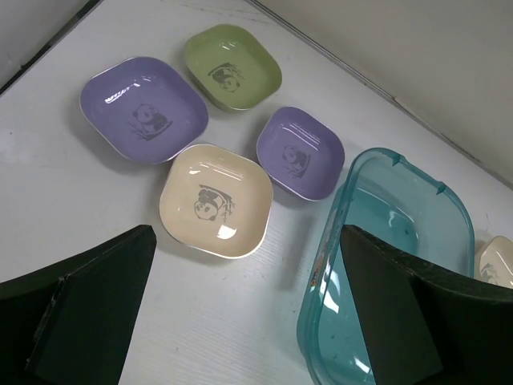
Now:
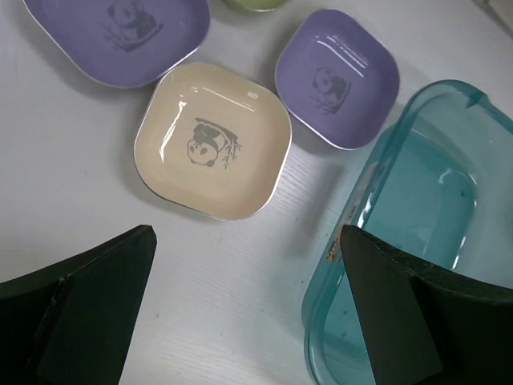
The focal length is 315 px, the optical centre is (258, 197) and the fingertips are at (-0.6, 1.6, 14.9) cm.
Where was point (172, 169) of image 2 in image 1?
[185, 224]
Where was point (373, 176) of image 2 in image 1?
[335, 218]
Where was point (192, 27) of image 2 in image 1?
[195, 122]
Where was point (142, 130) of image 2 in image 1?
[164, 193]
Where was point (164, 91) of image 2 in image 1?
[179, 165]
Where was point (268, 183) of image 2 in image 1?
[259, 228]
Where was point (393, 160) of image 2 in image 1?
[348, 204]
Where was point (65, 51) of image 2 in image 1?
[107, 140]
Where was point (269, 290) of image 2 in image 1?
[268, 320]
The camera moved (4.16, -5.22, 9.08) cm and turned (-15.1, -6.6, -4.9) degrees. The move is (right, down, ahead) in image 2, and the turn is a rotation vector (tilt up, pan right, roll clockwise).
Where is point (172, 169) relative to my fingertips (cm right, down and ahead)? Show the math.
Same point in image 1: (185, 224)
Lens distortion: small
With the camera's turn undone = (185, 224) rotated by (15.1, 6.6, 4.9) degrees = (223, 136)
Shift in x = 223 - 172 = 51 px
Pixels from centre = 223 - 258 = -35 px
Depth = (focal length * move right - pixels from centre * move ahead) / shift = (315 * 4.16 - (-35) * 9.08) / 51 = (1310.4 - (-317.8)) / 51 = 1628.2 / 51 = 31.9 cm
Right of the camera = (x - centre x) * depth / focal length = (172 - 258) * 31.9 / 315 = -8.7 cm
Down from the camera = (y - centre y) * depth / focal length = (169 - 197) * 31.9 / 315 = -2.8 cm
Offset = (right, down, depth) - fingertips = (-8.7, -2.8, 31.9) - (-0.6, 1.6, 14.9) = (-8.1, -4.4, 17.0) cm
Between the fingers? no
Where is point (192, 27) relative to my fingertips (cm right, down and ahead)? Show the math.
Same point in image 1: (195, 122)
Lens distortion: small
With the camera's turn undone = (195, 122) rotated by (15.1, 6.6, 4.9) degrees = (238, 24)
Shift in x = 238 - 192 = 46 px
Pixels from centre = 238 - 258 = -20 px
Depth = (focal length * move right - pixels from centre * move ahead) / shift = (315 * 4.16 - (-20) * 9.08) / 46 = (1310.4 - (-181.6)) / 46 = 1492 / 46 = 32.4 cm
Right of the camera ~ -6.9 cm
Down from the camera ~ -17.6 cm
Offset = (right, down, depth) - fingertips = (-6.9, -17.6, 32.4) - (-0.6, 1.6, 14.9) = (-6.3, -19.2, 17.5) cm
Between the fingers? no
